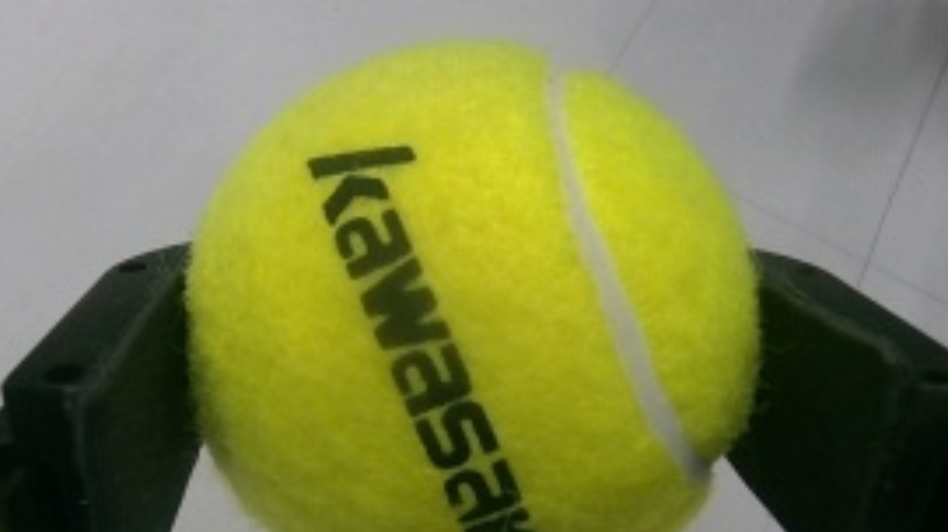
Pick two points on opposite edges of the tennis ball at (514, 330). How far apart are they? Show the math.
Actual span ≈ 6.6 cm
Edges: (194, 330), (757, 330)
Span in the image = 757 - 194 = 563 px
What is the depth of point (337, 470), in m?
0.083
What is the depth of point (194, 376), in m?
0.095
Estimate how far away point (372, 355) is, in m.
0.078
